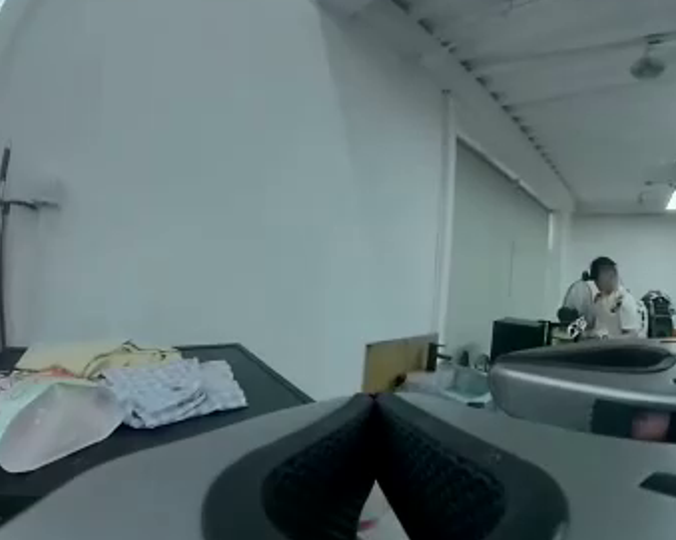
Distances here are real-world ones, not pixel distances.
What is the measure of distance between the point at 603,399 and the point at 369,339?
1507 mm

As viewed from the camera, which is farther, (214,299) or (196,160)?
(214,299)

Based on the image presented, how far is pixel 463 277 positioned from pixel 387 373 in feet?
3.99

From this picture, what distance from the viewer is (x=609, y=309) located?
5.697 ft

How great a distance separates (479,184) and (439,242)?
3.442 feet

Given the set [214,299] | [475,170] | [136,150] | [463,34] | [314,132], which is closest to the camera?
[136,150]

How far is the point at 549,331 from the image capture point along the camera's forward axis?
83.45 inches

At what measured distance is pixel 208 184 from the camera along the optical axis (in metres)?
0.98

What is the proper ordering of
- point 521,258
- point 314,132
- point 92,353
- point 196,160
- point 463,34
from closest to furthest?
point 92,353 < point 196,160 < point 314,132 < point 463,34 < point 521,258

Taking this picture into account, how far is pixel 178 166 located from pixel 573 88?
2.71 meters

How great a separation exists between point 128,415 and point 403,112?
1771 millimetres

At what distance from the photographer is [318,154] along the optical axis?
1.25 metres

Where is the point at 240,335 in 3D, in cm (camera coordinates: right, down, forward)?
(-36.9, 24.9, 111.2)

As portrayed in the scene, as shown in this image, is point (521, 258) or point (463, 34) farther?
point (521, 258)

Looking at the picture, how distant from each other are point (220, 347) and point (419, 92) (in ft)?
5.82

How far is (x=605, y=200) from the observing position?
11.519ft

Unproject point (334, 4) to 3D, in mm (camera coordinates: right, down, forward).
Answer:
(-46, -1279, 1160)

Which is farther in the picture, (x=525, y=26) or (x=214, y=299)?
(x=525, y=26)

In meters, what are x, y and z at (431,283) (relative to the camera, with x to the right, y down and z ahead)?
(0.601, 0.094, 1.877)

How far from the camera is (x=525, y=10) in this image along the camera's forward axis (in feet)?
3.82

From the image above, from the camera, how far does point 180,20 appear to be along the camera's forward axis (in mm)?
812

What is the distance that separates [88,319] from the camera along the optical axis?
0.79 meters

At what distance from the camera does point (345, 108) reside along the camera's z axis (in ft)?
4.30
